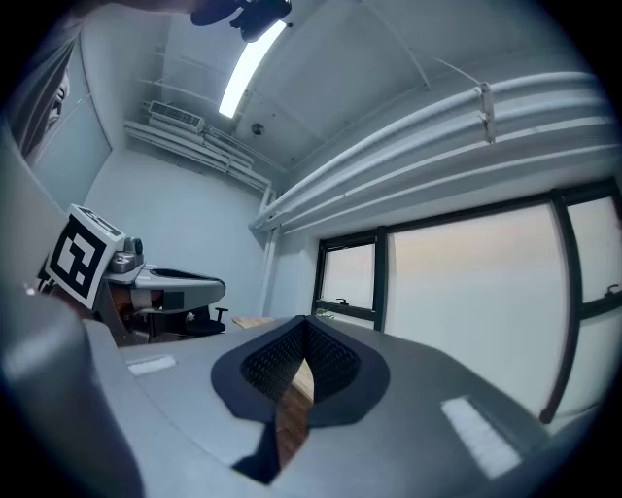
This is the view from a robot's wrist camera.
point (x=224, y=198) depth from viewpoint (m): 2.21
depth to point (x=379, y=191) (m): 1.21
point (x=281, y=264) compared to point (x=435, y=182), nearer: point (x=435, y=182)
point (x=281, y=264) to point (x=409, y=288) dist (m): 1.81
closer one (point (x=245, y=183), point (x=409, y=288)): point (x=409, y=288)
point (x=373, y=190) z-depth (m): 1.22
